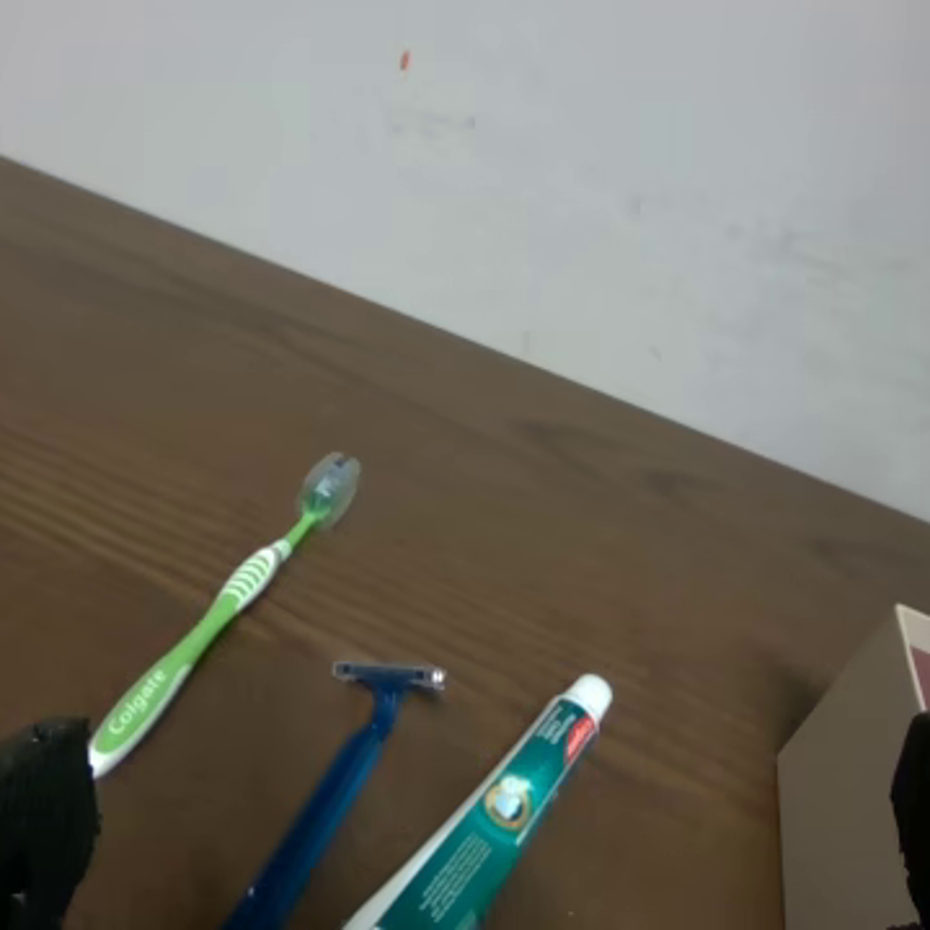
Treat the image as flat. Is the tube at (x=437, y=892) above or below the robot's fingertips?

below

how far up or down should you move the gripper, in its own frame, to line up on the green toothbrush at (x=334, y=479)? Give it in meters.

0.108 m down

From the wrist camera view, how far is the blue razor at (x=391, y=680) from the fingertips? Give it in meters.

0.238 m

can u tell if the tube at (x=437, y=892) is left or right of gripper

left

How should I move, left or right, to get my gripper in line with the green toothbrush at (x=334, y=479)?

left

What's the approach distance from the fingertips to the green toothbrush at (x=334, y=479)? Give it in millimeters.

284 mm

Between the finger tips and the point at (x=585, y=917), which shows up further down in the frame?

the point at (x=585, y=917)

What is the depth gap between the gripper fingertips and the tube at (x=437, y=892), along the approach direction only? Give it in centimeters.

9.6 cm

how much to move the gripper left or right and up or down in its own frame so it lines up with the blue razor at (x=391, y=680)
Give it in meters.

0.035 m left, 0.145 m down

